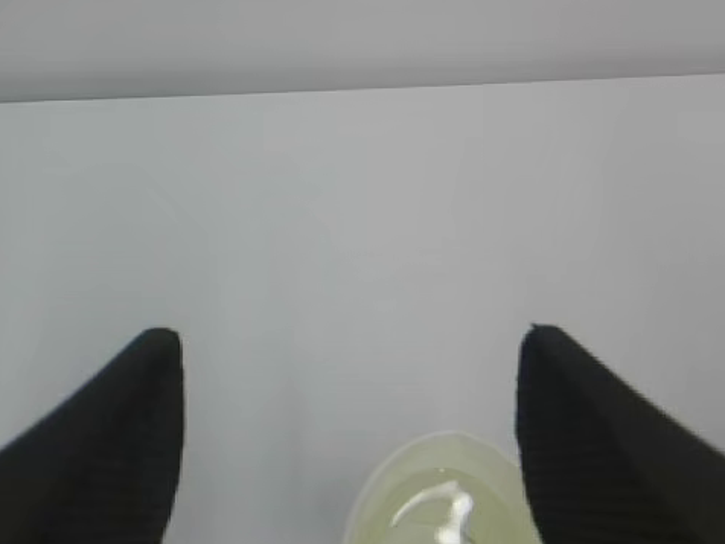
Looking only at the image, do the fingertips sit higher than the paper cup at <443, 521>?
yes
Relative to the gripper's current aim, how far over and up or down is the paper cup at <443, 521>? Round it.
right 0.04 metres, down 0.16 metres
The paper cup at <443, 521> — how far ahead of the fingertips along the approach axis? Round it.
0.13 metres
